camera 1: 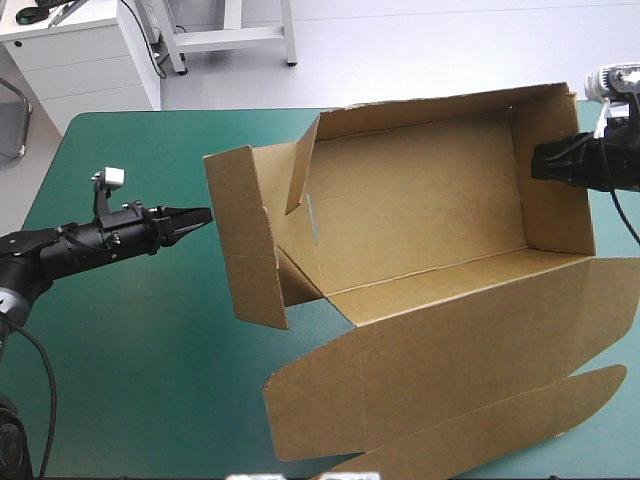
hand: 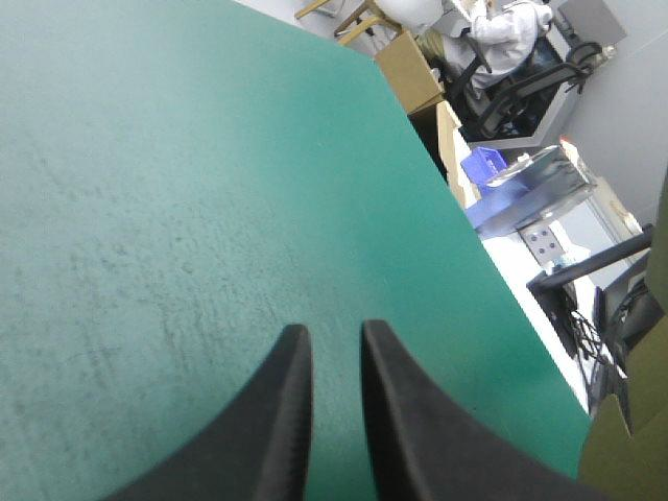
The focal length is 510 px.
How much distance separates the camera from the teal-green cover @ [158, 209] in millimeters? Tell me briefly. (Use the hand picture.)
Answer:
395 mm, roughly.
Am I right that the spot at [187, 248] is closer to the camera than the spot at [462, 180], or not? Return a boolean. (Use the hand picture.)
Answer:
true
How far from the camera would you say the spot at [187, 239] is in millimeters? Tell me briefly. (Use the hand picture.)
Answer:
399 mm.
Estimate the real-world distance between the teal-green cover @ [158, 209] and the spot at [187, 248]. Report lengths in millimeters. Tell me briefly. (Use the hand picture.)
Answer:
I get 38 mm.
